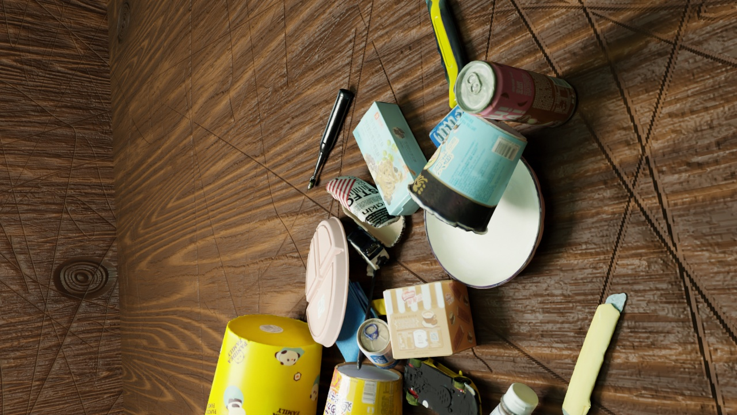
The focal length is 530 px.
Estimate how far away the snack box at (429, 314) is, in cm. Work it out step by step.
Edge pixels: (388, 327), (471, 313)
Physical size ~ 11.6 cm
Size in the image = sqrt((471 - 388)**2 + (327 - 313)**2) = 84 px
Distance = focal length * physical size / size in the image = 530 * 11.6 / 84 = 73.2 cm
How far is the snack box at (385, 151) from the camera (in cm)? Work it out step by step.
Edge pixels: (370, 106), (417, 208)
Physical size ~ 17.5 cm
Size in the image = sqrt((417 - 370)**2 + (208 - 106)**2) = 112 px
Distance = focal length * physical size / size in the image = 530 * 17.5 / 112 = 82.8 cm
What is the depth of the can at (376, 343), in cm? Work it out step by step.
Edge pixels: (370, 318), (383, 369)
Physical size ~ 7.8 cm
Size in the image = sqrt((383 - 370)**2 + (369 - 318)**2) = 53 px
Distance = focal length * physical size / size in the image = 530 * 7.8 / 53 = 78.0 cm
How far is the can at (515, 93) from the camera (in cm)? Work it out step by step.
Edge pixels: (454, 82), (574, 108)
Physical size ~ 13.6 cm
Size in the image = sqrt((574 - 454)**2 + (108 - 82)**2) = 123 px
Distance = focal length * physical size / size in the image = 530 * 13.6 / 123 = 58.6 cm
